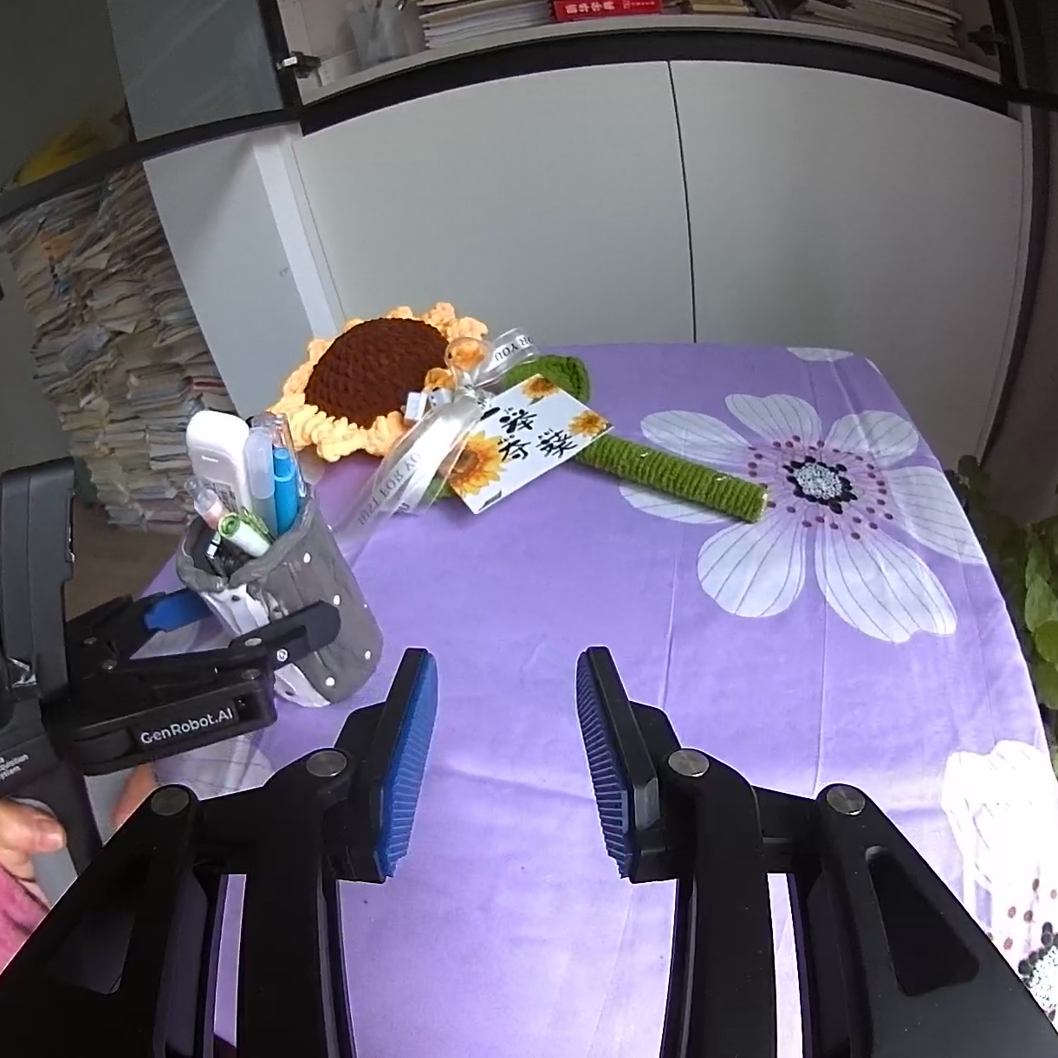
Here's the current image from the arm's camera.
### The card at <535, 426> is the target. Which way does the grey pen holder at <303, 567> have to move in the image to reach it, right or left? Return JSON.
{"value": "right"}

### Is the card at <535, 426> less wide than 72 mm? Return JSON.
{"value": false}

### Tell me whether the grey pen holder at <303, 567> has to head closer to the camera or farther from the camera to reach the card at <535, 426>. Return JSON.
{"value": "farther"}

